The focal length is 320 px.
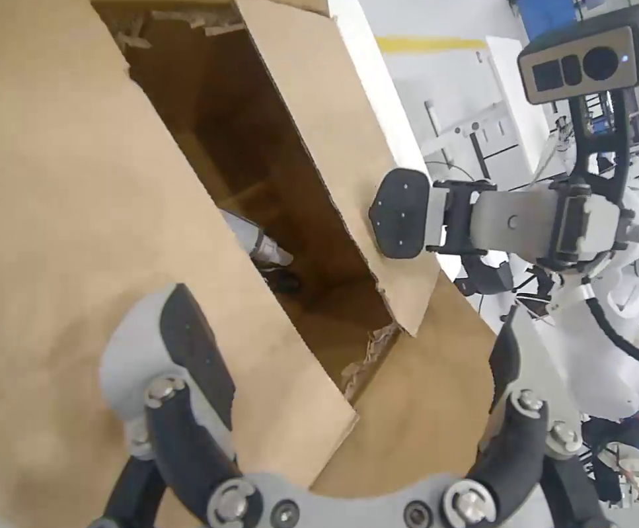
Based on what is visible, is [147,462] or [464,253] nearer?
[147,462]

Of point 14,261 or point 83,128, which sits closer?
point 14,261

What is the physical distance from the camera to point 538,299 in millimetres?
2385

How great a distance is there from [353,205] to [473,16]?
4494 mm

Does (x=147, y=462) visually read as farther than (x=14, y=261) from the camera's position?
No

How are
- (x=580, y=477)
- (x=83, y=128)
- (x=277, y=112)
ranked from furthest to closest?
(x=277, y=112) > (x=83, y=128) > (x=580, y=477)

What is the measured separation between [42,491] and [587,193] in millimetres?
255

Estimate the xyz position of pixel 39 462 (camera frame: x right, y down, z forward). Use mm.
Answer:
(-88, 61, 95)

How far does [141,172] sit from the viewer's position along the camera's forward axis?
13.4 cm

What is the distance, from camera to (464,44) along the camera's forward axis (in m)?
3.029

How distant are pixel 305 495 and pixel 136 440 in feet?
0.156

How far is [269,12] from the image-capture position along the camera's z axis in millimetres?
200

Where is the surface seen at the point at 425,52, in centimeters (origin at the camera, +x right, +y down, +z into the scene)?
(81.7, -164.0, 246.9)

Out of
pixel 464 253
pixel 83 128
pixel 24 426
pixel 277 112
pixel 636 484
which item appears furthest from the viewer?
pixel 636 484

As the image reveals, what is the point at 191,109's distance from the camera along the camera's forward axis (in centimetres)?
28.7

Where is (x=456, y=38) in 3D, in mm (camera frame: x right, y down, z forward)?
(1265, -2117, 2935)

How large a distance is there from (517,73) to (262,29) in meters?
1.763

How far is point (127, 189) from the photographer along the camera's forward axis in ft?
0.424

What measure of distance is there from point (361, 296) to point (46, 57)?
26.6cm

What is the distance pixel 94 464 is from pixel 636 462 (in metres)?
4.440

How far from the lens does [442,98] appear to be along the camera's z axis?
246.3 cm

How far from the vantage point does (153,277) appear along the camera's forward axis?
12.8 centimetres

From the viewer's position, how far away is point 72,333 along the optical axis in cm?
10.8
